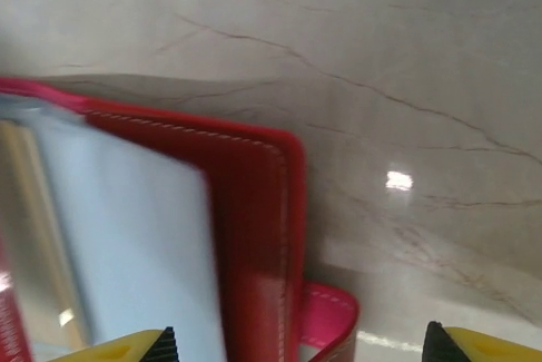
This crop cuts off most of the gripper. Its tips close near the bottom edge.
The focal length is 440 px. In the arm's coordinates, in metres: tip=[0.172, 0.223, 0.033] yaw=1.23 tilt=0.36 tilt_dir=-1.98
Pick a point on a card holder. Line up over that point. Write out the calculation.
Card holder: pixel (274, 312)
Spot straight below the gripper: (299, 351)
Offset right in the image ≈ -0.013 m
Offset up in the image ≈ -0.006 m, after correcting for the viewing angle (in raw pixels, the point is above the landing spot)
Image right, in the arm's axes = (cos(yaw), sin(yaw)) = (cos(1.23), sin(1.23)) = (0.334, 0.942)
Image up, in the arm's axes = (-sin(yaw), cos(yaw)) = (-0.942, 0.334)
Move = offset right × image right + offset up × image up = -0.013 × (0.334, 0.942) + (-0.006) × (-0.942, 0.334) = (0.001, -0.014) m
Target = tip + move = (0.172, 0.223) + (0.001, -0.014) = (0.173, 0.209) m
Length of the move = √(0.001² + (-0.014)²) = 0.014 m
Lined up to begin with (within 0.02 m)? 0.014 < 0.02, so yes
